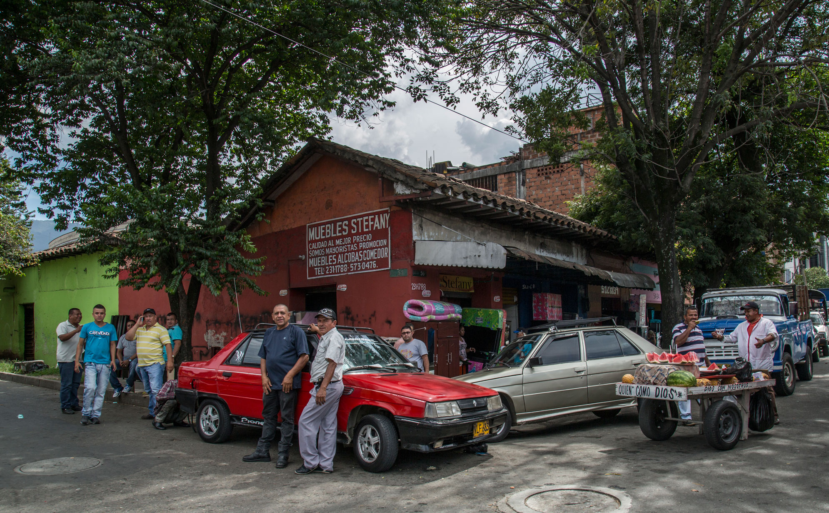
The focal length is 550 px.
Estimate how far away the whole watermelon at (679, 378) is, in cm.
605.9
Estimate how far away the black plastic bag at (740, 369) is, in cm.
660.5
